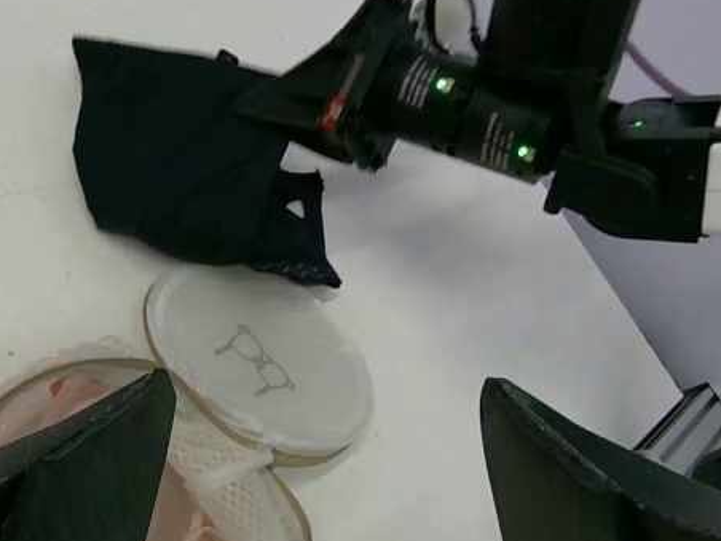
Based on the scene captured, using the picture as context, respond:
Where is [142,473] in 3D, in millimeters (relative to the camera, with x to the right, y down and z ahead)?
(-45, 42, 126)

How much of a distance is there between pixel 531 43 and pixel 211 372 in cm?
27.1

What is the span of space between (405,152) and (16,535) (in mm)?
600

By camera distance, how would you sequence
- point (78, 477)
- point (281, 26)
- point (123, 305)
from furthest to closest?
point (281, 26), point (123, 305), point (78, 477)

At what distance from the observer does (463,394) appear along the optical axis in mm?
522

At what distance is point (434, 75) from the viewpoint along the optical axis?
371 mm

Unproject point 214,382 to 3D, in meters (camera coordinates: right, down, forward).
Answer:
(-0.094, 0.072, 0.399)

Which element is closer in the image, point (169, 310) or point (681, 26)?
point (169, 310)

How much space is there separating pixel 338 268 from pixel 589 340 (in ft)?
0.986

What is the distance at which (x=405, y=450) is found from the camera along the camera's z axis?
463mm

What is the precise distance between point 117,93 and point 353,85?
185mm

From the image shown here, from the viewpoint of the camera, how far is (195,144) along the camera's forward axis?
443 millimetres

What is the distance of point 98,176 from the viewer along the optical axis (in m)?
0.421

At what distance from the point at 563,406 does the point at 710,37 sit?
40.4 centimetres

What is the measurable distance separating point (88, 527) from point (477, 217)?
0.590 metres

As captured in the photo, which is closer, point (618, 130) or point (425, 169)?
point (618, 130)

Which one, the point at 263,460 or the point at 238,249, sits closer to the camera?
the point at 263,460

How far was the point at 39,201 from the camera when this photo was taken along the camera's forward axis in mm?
410

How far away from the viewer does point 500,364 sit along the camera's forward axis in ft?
1.847

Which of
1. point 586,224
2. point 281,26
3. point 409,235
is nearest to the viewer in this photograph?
point 409,235

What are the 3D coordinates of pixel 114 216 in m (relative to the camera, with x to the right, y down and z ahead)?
(-0.163, -0.036, 0.413)

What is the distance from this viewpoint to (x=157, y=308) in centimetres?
40.8

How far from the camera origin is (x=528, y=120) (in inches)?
13.70
